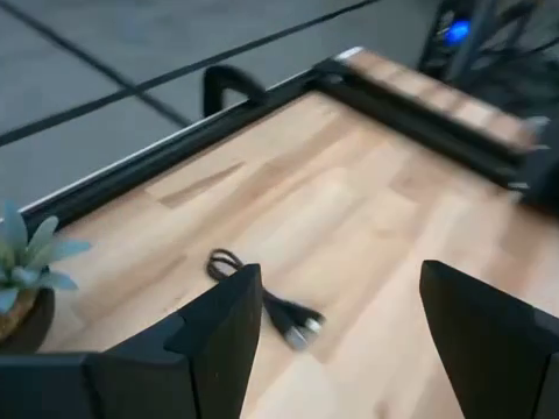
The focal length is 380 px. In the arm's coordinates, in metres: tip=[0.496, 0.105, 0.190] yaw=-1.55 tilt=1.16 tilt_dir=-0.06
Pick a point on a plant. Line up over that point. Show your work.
Plant: pixel (12, 262)
Going straight down, the gripper lands: below the image
Offset right in the image ≈ -0.155 m
Offset up in the image ≈ 0.061 m
Image right, in the arm's axes = (cos(yaw), sin(yaw)) = (cos(-1.55), sin(-1.55)) = (0.021, -1.000)
Image up, in the arm's axes = (-sin(yaw), cos(yaw)) = (1.000, 0.021)
Move = offset right × image right + offset up × image up = -0.155 × (0.021, -1.000) + 0.061 × (1.000, 0.021) = (0.058, 0.156) m
Target = tip + move = (0.496, 0.105) + (0.058, 0.156) = (0.554, 0.261) m
Distance to move = √(0.058² + 0.156²) = 0.166 m
Lined up already (within 0.02 m)? 0.166 ≥ 0.02, so no
